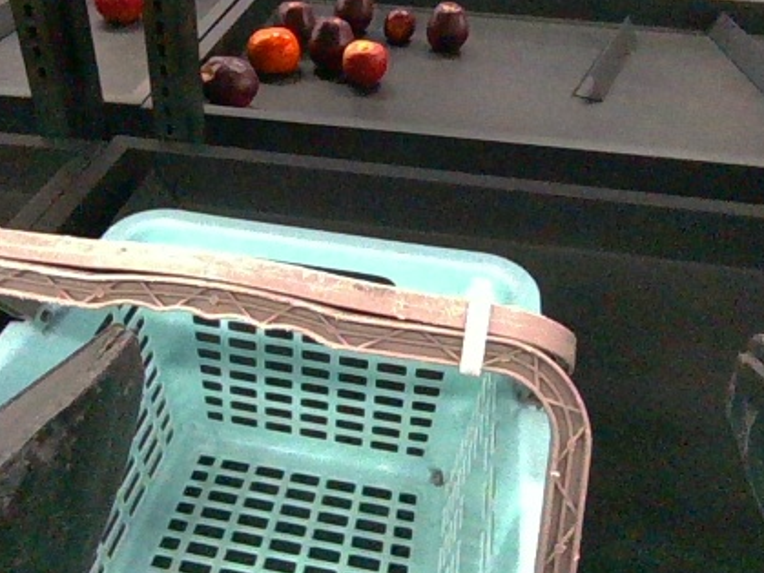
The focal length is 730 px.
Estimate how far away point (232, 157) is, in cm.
83.8
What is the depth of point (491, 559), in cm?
33.3
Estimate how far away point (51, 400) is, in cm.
8.2
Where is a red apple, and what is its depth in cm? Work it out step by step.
Location: (365, 57)
Endpoints: (365, 41), (365, 88)
Apparent span = 88 - 41 = 47 px
Real span ~ 7.7 cm
Depth = focal length * real span / apparent span = 730 * 7.7 / 47 = 119.6 cm
